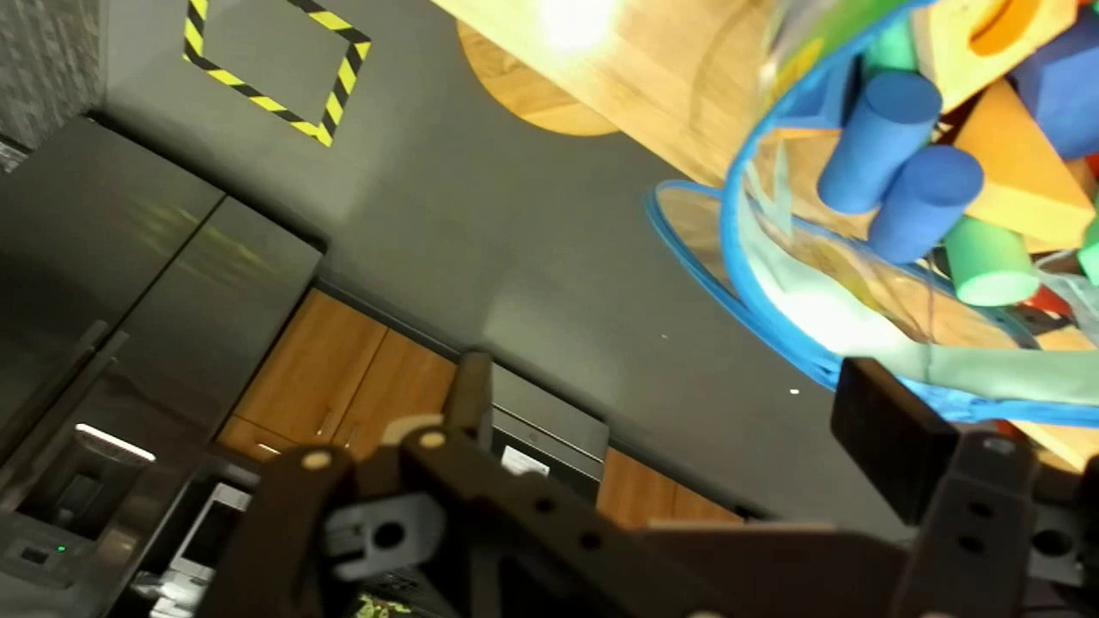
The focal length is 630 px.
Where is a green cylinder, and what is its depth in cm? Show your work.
Pixel: (987, 261)
Edges: (982, 221), (1001, 307)
Size in pixels = sqrt((1001 - 982)^2 + (307 - 221)^2) = 88 px
Real size ≈ 5.1 cm
Distance = focal length * real size / size in pixels = 630 * 5.1 / 88 = 36.5 cm
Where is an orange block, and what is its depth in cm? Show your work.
Pixel: (1017, 172)
Edges: (966, 118), (1060, 249)
Size in pixels = sqrt((1060 - 966)^2 + (249 - 118)^2) = 161 px
Real size ≈ 8.9 cm
Distance = focal length * real size / size in pixels = 630 * 8.9 / 161 = 34.8 cm
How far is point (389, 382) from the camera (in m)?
2.57
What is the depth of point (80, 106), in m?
2.08
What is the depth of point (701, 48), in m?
0.50
